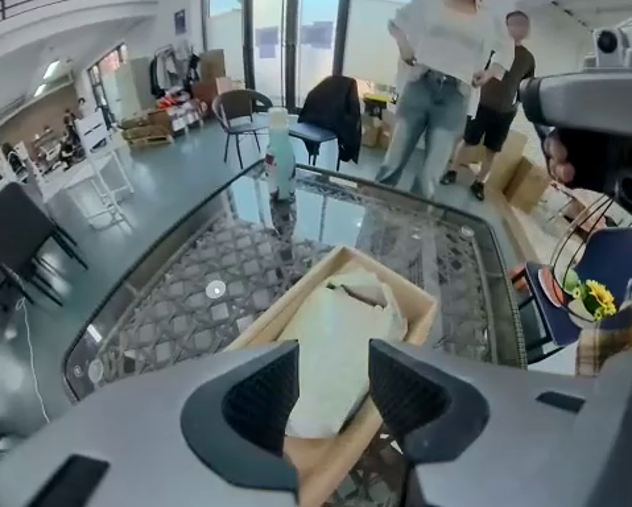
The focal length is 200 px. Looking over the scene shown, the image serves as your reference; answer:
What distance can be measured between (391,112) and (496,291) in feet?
8.210

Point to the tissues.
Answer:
[345, 334]

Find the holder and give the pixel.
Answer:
(407,295)

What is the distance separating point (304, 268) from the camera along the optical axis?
0.301m

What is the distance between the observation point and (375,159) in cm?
199.8

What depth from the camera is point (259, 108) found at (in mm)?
2983

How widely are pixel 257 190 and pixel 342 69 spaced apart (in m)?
3.116

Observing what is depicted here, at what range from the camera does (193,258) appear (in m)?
0.303

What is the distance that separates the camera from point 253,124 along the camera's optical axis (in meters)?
1.577

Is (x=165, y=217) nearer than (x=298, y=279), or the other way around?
(x=298, y=279)

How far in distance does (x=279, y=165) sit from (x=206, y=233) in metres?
0.175

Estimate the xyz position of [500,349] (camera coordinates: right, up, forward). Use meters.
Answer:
(0.262, -0.144, 0.204)

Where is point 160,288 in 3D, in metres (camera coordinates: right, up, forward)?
(-0.236, -0.054, 0.264)

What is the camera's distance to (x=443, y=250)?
327 mm

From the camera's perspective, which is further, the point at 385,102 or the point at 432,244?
the point at 385,102

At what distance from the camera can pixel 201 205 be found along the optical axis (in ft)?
1.213

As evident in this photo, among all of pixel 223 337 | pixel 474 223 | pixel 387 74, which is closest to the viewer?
pixel 223 337

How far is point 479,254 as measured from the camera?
1.049ft

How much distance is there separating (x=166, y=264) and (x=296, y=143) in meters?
2.170
